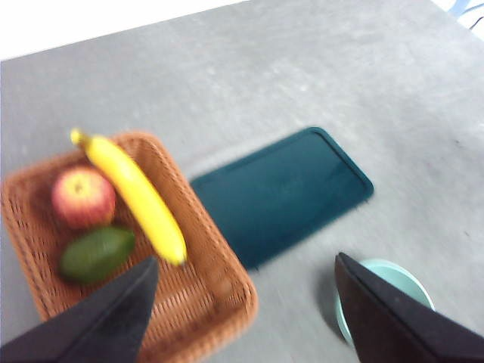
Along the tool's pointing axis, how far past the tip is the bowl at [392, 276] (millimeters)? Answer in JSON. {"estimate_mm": 283}
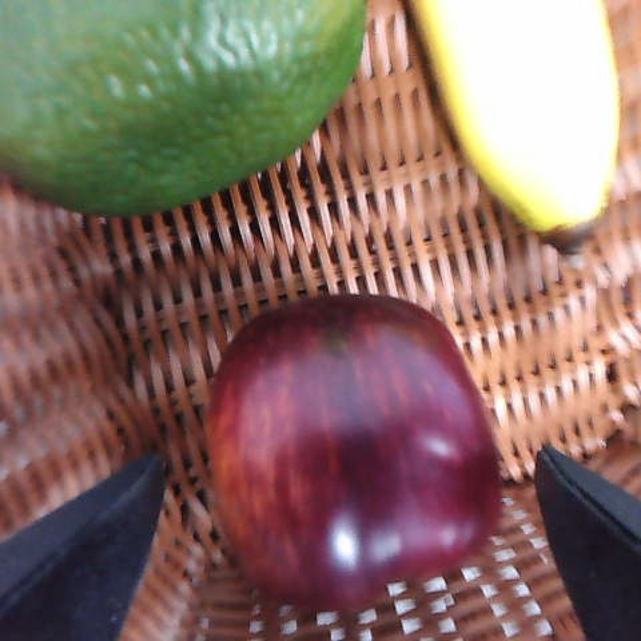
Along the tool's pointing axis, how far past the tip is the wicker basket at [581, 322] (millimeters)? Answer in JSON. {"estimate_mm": 57}
